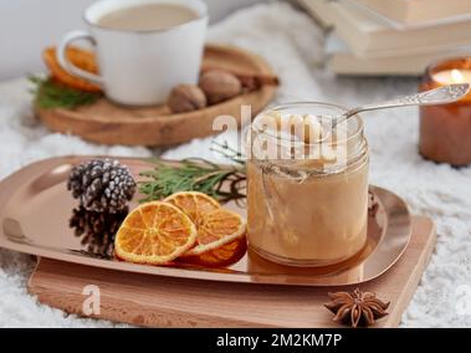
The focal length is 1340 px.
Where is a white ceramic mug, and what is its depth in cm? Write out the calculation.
Position in the image: (141, 50)
Edge pixels: (59, 62), (203, 41)
Span in the image = sqrt((203 - 59)^2 + (62 - 41)^2) = 146 px
True span: about 11.4 cm
Distance from the camera = focal length * true span / span in the image = 1340 * 11.4 / 146 = 104.6 cm
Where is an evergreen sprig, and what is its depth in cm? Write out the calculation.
Position in the image: (196, 177)
Edge pixels: (138, 183), (245, 173)
Span in the image = sqrt((245 - 138)^2 + (183 - 173)^2) = 107 px
True span: about 7.3 cm
Distance from the camera = focal length * true span / span in the image = 1340 * 7.3 / 107 = 91.4 cm
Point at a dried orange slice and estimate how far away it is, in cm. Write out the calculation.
Position in the image: (154, 234)
Edge pixels: (114, 244), (194, 225)
Span in the image = sqrt((194 - 114)^2 + (244 - 225)^2) = 82 px
True span: about 5.1 cm
Distance from the camera = focal length * true span / span in the image = 1340 * 5.1 / 82 = 83.3 cm
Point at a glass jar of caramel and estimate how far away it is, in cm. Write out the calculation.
Position in the image: (306, 185)
Edge pixels: (303, 103), (310, 265)
Span in the image = sqrt((310 - 303)^2 + (265 - 103)^2) = 162 px
True span: about 9.8 cm
Distance from the camera = focal length * true span / span in the image = 1340 * 9.8 / 162 = 81.1 cm
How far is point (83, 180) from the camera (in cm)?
89.0
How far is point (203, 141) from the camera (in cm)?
101.9
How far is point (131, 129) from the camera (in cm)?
101.7
